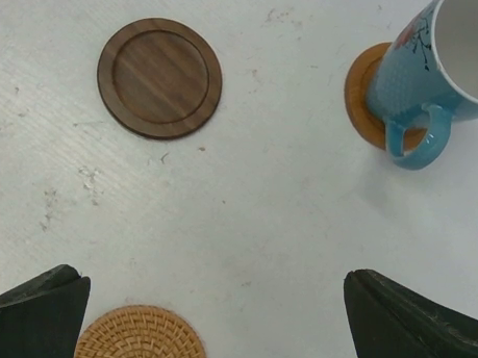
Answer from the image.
From the fingertips, the distance to the light blue cup comes to 21.0cm.
Measured along the approach axis, the fingertips are short of the orange coaster at (368,125) by 21.2cm.
The side offset from the fingertips to the dark brown coaster at (159,76) works out to 4.2cm left.
From the hand's current position, the orange coaster at (368,125) is to the right.
Along the gripper's pointing direction, the dark brown coaster at (159,76) lies ahead of the fingertips by 21.0cm.
